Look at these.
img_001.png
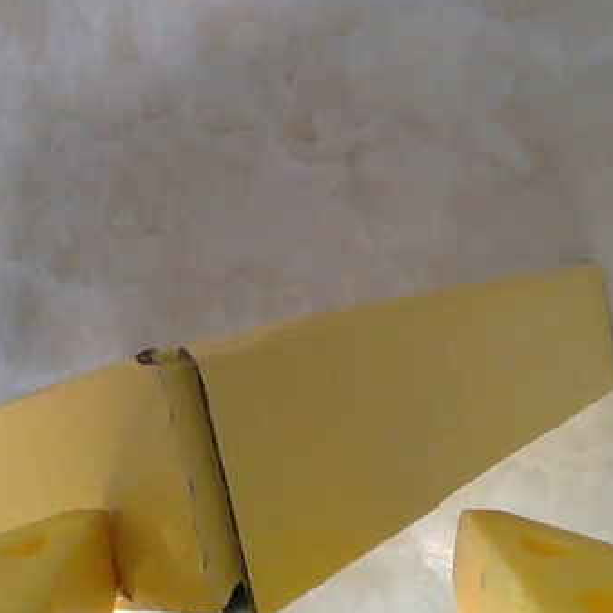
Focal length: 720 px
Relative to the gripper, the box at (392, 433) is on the right.
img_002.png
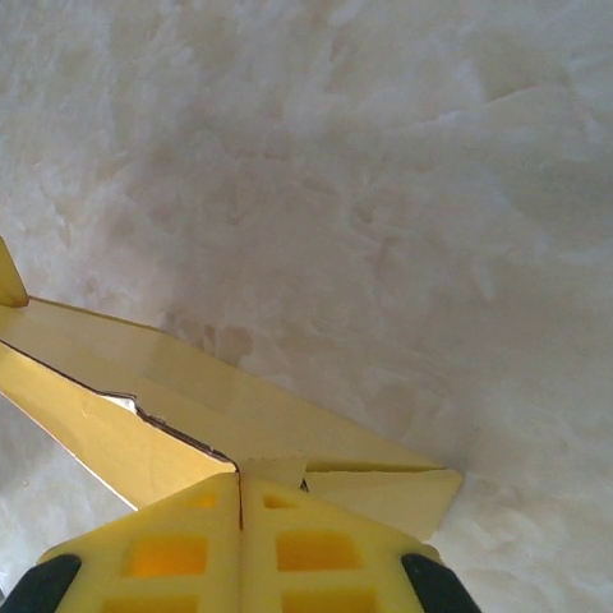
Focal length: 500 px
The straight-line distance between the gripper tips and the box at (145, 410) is 0.042 meters.
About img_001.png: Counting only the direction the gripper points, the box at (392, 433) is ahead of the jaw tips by 0.017 meters.
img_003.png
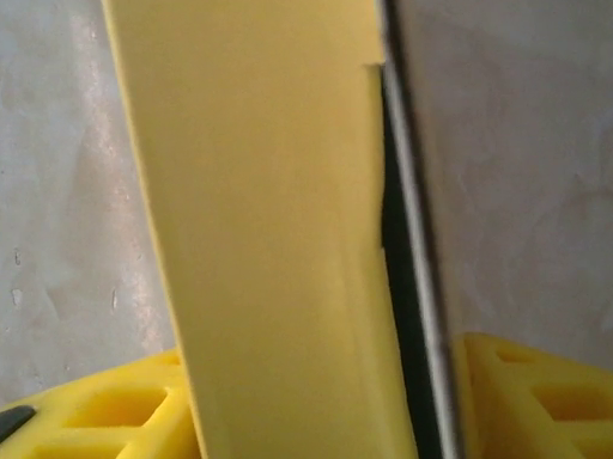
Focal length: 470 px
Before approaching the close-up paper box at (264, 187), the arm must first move 0.010 meters to the left and 0.049 meters up.
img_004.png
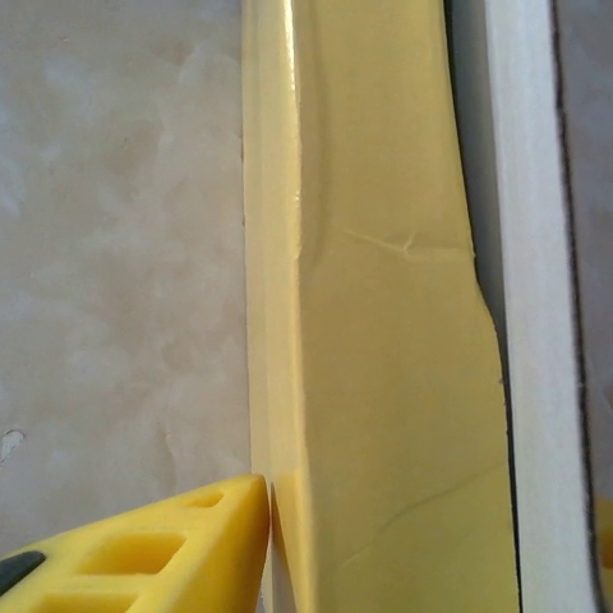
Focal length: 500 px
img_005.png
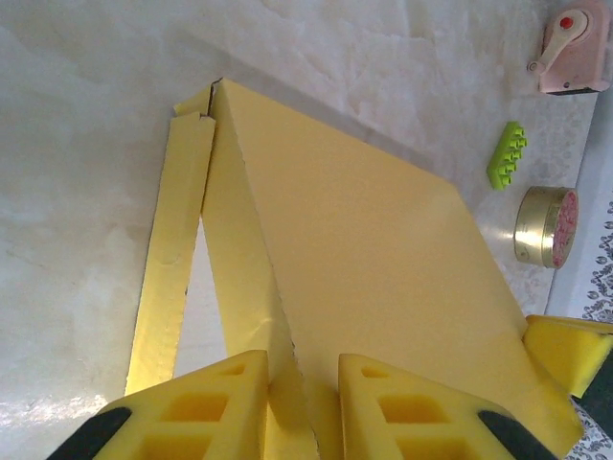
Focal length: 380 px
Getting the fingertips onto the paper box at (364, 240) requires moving 0.024 meters to the right, 0.004 meters up and 0.063 meters forward.
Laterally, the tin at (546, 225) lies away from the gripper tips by 0.271 meters to the right.
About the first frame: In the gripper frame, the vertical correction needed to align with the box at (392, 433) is 0.005 meters up.
